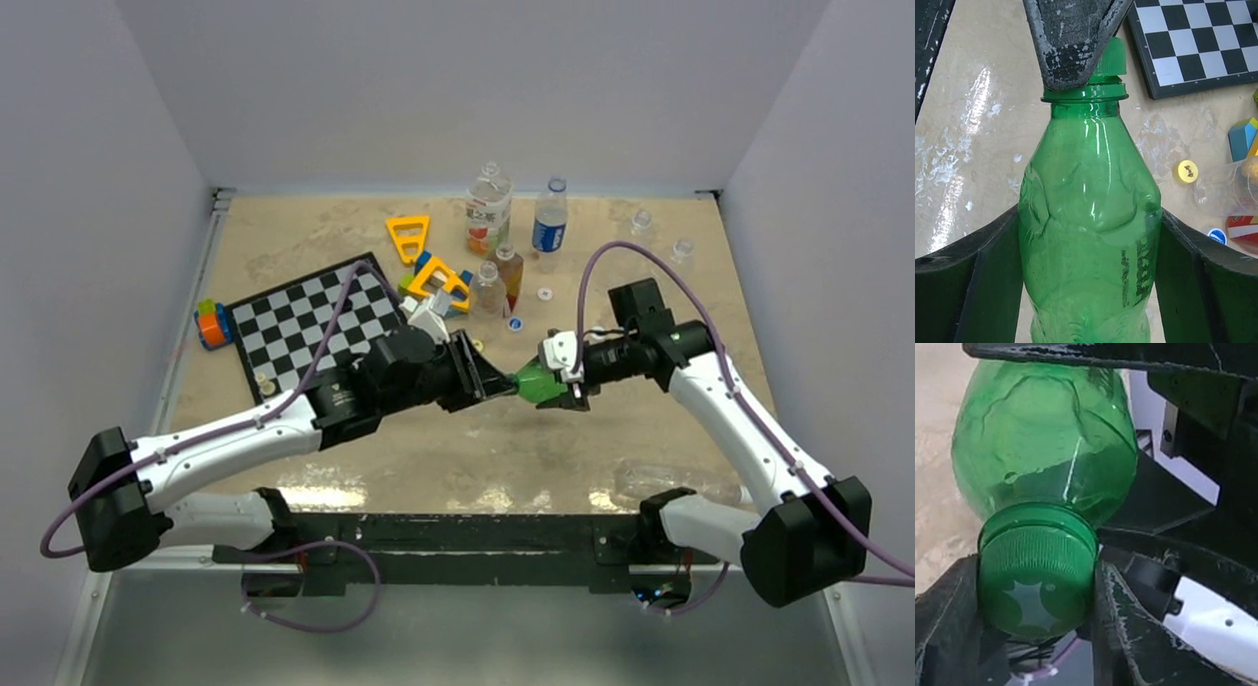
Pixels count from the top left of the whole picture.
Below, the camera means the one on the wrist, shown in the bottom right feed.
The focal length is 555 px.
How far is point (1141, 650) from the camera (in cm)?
8.4
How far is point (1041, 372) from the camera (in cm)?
17.1
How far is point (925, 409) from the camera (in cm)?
40.1
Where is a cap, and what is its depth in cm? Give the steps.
Pixel: (1037, 567)
Edges: (1030, 641), (1041, 503)
Size in the image = sqrt((1041 - 1030)**2 + (641 - 503)**2) = 138 px
Actual size ~ 3.5 cm
Distance = focal length * actual size / size in the image = 555 * 3.5 / 138 = 14.1 cm
